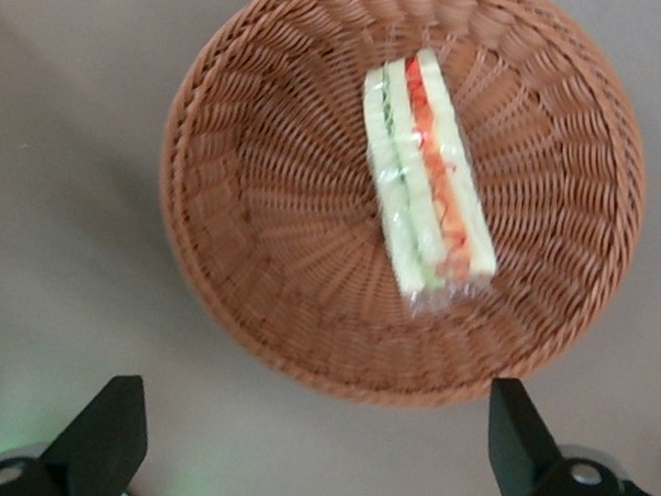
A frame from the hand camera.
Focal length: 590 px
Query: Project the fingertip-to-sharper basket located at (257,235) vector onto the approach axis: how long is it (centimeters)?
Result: About 25.9 cm, forward only.
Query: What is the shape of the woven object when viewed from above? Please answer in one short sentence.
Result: It is round.
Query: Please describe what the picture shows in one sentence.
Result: A sandwich in clear wrapping lies in a round brown woven basket on a grey surface, with two dark gripper fingers visible at the bottom edge.
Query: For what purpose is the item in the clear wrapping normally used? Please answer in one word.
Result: Eating
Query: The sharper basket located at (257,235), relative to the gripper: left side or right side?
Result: Easy: left.
